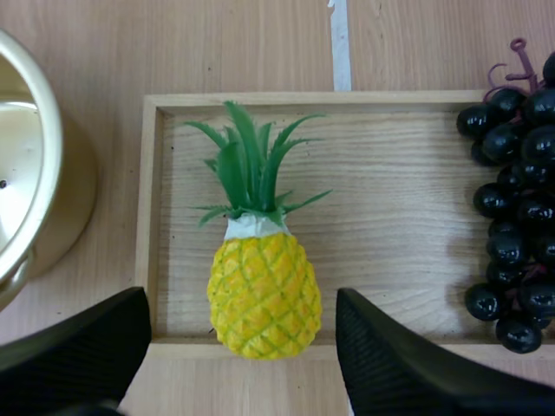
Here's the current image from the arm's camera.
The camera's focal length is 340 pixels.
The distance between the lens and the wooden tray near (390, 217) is 21.4 centimetres.
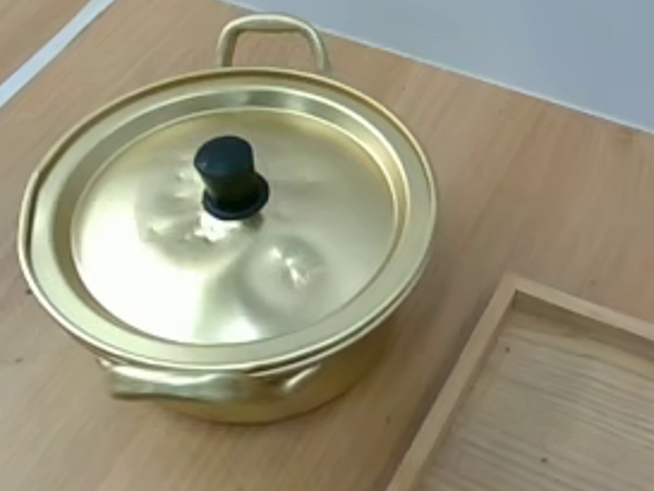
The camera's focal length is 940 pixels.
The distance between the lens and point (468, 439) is 38.9 centimetres.
